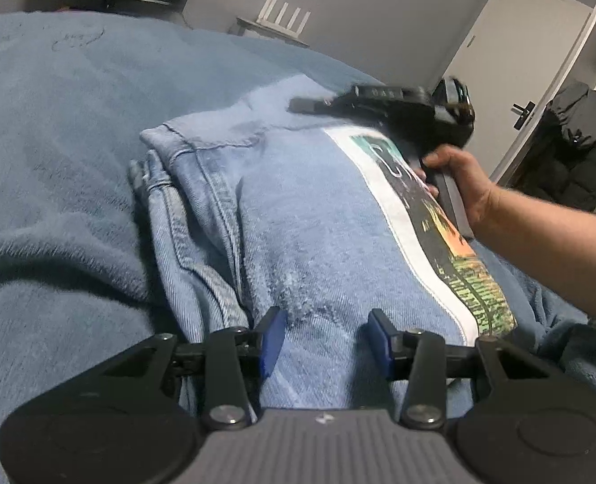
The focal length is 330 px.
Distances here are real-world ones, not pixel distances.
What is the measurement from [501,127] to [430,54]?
0.824m

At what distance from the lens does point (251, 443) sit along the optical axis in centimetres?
5.6

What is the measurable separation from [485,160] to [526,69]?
31.51 inches

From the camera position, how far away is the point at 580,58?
1.336 metres

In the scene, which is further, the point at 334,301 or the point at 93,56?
the point at 93,56

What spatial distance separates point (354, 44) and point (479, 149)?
1.213 metres

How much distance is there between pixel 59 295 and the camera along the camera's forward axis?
15.2 cm

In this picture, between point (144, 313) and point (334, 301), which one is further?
point (144, 313)

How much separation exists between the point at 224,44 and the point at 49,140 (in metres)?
0.681

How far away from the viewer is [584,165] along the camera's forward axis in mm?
1229

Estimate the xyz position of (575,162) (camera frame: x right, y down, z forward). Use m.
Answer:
(1.459, -0.424, 1.273)

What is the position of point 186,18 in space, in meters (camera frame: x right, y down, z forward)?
(-0.606, -1.157, 1.383)

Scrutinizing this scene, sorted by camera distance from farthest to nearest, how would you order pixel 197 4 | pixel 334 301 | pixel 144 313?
1. pixel 197 4
2. pixel 144 313
3. pixel 334 301

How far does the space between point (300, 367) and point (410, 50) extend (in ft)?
8.626

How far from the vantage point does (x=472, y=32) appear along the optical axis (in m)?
2.121

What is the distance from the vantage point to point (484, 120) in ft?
6.980

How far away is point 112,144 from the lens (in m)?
0.263

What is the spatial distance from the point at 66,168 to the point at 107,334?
0.465 ft

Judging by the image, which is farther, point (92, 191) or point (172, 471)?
point (92, 191)

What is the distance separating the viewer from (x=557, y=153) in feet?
4.467

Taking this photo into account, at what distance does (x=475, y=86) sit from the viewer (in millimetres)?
2174

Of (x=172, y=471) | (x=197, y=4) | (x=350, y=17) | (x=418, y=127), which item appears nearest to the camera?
(x=172, y=471)

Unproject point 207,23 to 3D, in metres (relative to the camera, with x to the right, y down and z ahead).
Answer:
(-0.505, -1.160, 1.461)
